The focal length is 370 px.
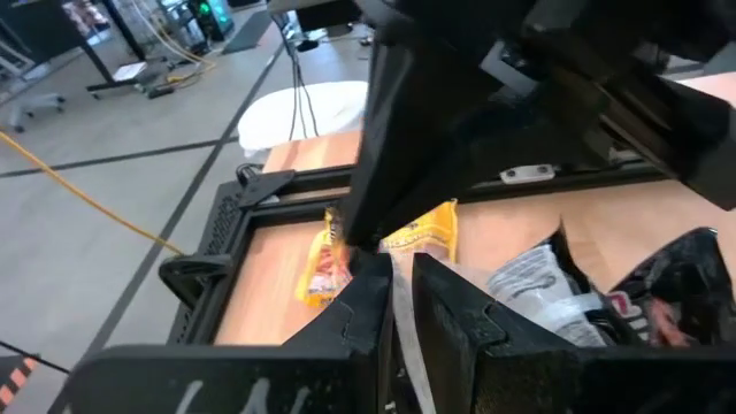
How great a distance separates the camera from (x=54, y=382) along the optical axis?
1.328m

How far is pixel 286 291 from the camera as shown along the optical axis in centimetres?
36.0

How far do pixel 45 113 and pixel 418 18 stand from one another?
4.822m

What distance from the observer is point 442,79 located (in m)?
0.085

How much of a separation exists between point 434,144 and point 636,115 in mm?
62

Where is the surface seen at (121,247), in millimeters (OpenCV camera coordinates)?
(-1231, 185, 1821)

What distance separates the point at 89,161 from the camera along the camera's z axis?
260.2 centimetres

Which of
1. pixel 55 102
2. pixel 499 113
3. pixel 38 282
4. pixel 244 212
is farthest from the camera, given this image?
pixel 55 102

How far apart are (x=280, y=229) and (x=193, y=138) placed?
7.925 feet

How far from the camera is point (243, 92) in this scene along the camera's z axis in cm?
289.6

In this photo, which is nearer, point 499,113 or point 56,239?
point 499,113

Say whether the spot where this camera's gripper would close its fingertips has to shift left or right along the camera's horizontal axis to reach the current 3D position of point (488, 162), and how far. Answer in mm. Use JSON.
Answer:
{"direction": "right", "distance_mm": 23}

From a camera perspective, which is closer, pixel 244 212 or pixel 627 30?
pixel 627 30

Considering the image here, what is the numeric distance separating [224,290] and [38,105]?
435.1 cm

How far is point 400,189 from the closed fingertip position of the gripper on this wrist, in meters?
0.026

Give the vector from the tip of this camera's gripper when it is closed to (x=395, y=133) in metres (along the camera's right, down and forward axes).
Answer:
(-0.004, -0.039, -0.011)

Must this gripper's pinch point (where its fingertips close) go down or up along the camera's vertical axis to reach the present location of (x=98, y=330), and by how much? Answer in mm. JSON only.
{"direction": "down", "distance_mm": 459}

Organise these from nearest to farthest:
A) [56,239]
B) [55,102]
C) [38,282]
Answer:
1. [38,282]
2. [56,239]
3. [55,102]

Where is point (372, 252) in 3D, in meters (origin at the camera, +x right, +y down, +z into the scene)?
(0.000, 0.015, 0.132)

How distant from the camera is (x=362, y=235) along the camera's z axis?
126 mm

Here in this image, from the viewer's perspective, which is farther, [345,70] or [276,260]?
[345,70]

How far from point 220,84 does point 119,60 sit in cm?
140.9

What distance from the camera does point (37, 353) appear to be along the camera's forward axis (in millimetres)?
1445

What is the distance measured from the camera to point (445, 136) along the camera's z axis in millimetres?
103

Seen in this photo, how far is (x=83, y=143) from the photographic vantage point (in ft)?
9.377

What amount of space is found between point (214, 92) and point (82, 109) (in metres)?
1.482

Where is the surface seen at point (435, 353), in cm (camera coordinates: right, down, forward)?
(1.4, 3.2, 8.3)
